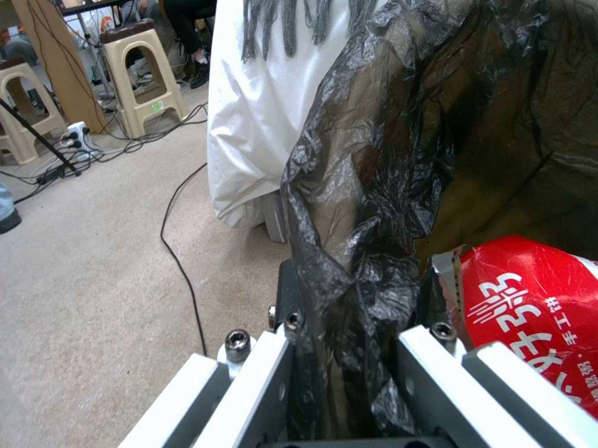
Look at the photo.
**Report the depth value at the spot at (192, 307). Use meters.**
0.757 m

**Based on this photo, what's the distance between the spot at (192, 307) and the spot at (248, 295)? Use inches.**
5.7 in

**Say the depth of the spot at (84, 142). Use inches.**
64.2 in

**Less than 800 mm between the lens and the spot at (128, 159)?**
no

